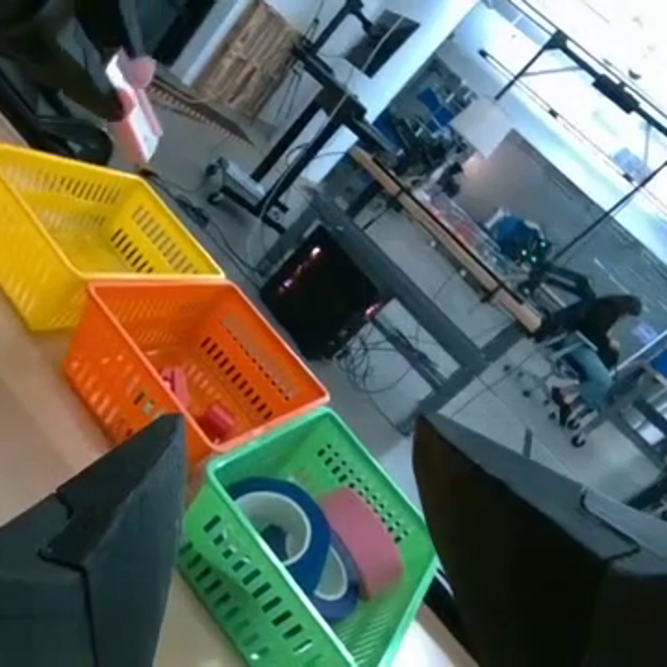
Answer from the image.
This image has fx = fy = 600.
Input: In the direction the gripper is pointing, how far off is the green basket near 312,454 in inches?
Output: 9.7 inches.
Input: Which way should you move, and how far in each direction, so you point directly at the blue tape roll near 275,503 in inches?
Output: Left: 0.0 inches; down: 5.3 inches.
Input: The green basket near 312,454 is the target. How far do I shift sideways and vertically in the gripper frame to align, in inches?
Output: Right: 1.1 inches; down: 6.2 inches.
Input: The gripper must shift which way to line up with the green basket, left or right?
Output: Right.
